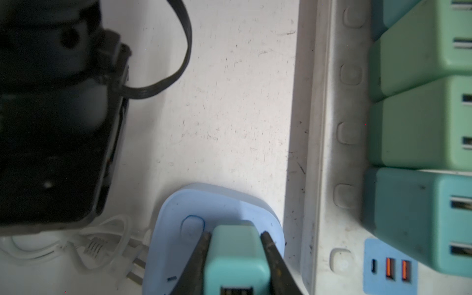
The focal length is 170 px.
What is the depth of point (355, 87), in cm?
12.2
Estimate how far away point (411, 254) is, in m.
0.080
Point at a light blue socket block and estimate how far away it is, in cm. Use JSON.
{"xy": [377, 285], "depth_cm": 11.1}
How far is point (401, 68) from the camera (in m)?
0.094
